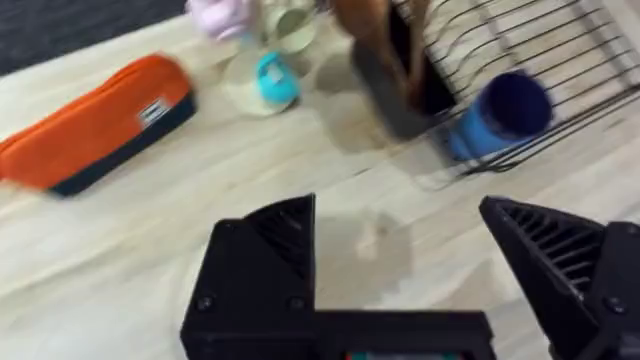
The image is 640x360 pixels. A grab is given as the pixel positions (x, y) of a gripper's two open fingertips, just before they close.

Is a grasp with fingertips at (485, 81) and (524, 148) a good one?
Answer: Yes

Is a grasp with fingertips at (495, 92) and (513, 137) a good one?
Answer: No

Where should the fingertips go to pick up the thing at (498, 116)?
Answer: [[480, 86], [532, 146]]

